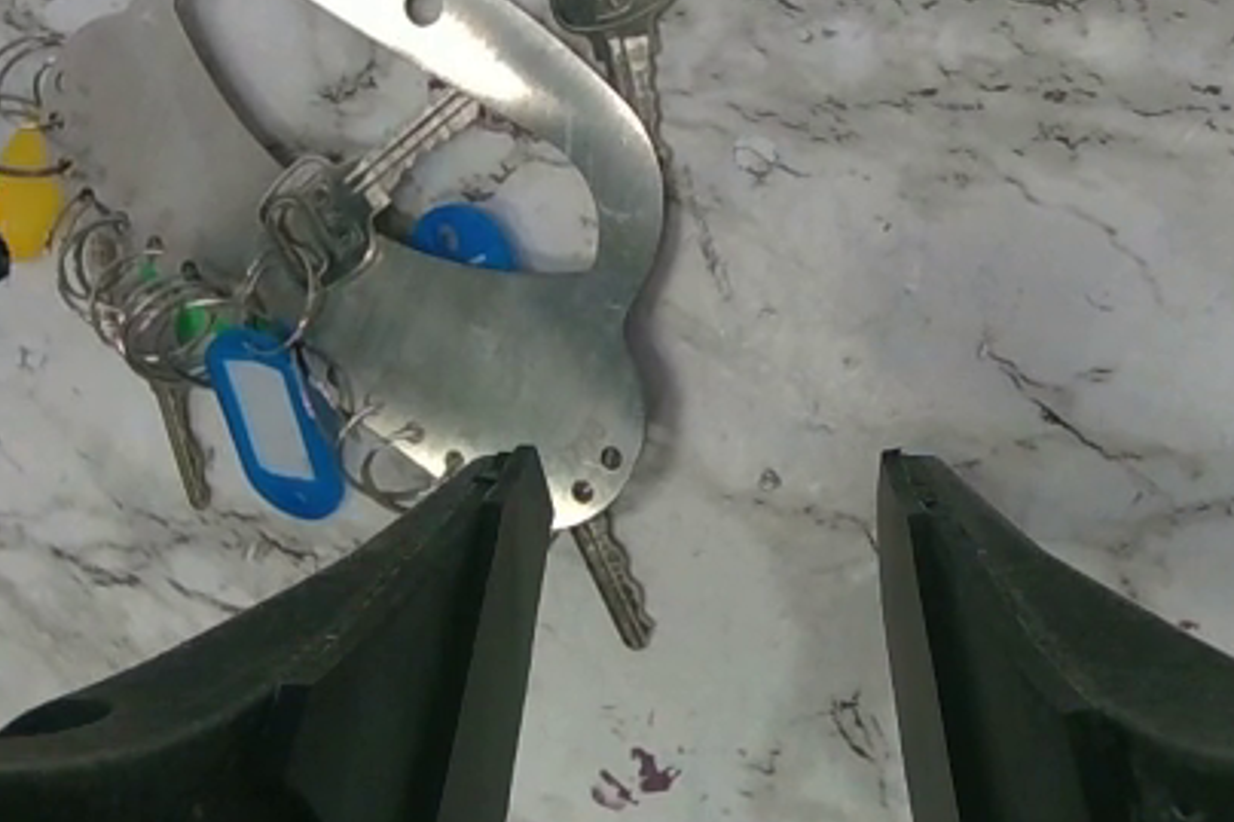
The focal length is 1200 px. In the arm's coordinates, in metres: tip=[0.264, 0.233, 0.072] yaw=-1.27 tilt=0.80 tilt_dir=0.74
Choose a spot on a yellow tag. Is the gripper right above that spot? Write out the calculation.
Yellow tag: at (25, 203)
Where the gripper would land: (857, 392)
Offset right in the picture ≈ -0.196 m
Offset up in the picture ≈ 0.030 m
Picture right, in the arm's axes = (cos(yaw), sin(yaw)) = (cos(-1.27), sin(-1.27)) = (0.296, -0.955)
Picture up, in the arm's axes = (-sin(yaw), cos(yaw)) = (0.955, 0.296)
Move = offset right × picture right + offset up × picture up = -0.196 × (0.296, -0.955) + 0.030 × (0.955, 0.296) = (-0.029, 0.196) m
Target = tip + move = (0.264, 0.233) + (-0.029, 0.196) = (0.235, 0.429) m
Length of the move = √((-0.029)² + 0.196²) = 0.198 m
Lined up (within 0.02 m)? 0.198 ≥ 0.02, so no
